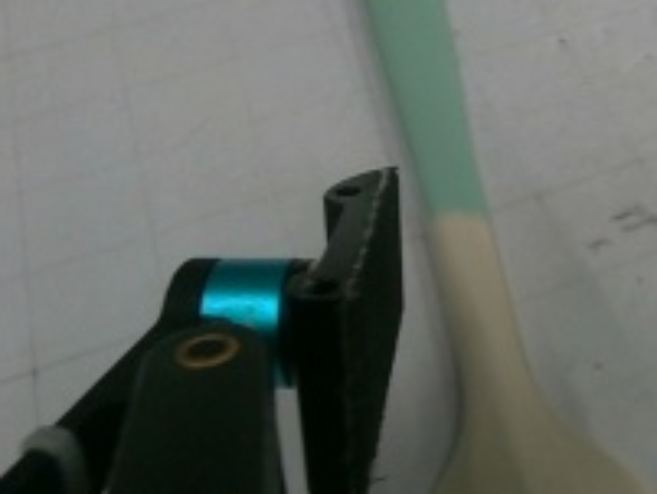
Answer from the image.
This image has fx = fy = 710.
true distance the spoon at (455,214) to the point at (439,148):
16 mm.
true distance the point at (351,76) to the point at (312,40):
15 mm.
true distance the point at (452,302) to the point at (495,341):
11 mm.
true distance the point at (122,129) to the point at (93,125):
7 mm.
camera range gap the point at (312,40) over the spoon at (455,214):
28 mm.
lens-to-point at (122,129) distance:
160 mm.
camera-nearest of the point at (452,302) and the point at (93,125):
The point at (452,302).
